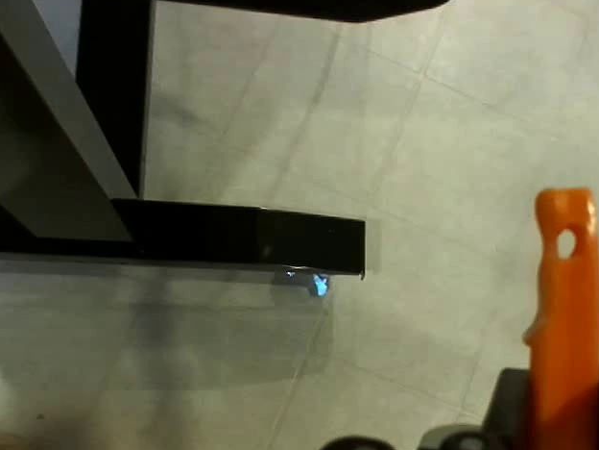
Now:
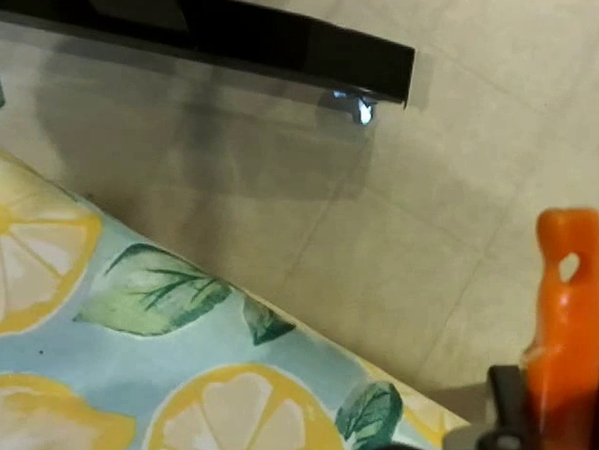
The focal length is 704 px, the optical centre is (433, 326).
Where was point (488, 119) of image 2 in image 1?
[443, 271]
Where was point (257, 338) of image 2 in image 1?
out of view
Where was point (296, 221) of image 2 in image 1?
[263, 405]
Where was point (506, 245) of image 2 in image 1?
[482, 393]
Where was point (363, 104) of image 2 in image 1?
[318, 278]
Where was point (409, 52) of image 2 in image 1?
[358, 224]
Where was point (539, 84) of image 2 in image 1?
[487, 229]
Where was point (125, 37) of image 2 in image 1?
[67, 256]
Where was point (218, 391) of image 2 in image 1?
out of view
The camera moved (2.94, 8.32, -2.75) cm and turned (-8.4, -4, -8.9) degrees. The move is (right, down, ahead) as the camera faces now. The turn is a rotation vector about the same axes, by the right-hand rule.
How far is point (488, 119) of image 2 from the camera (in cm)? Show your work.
Match in image 1: (443, 271)
Lens distortion: small
Without the rotation = (443, 271) rotated by (8.4, 4, 8.9) degrees = (510, 171)
Disparity in y = 171 - 119 = 52 px
Pixels from centre = 171 - 326 = -155 px
Depth = (focal length * move down - pixels from centre * move ahead) / disparity = (704 * 8.32 - (-155) * (-2.75)) / 52 = (5857.28 - 426.25) / 52 = 5431.03 / 52 = 104.4 cm
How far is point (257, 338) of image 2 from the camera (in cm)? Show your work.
Match in image 1: out of view, so can't triangulate
Depth ~ 25.6 cm
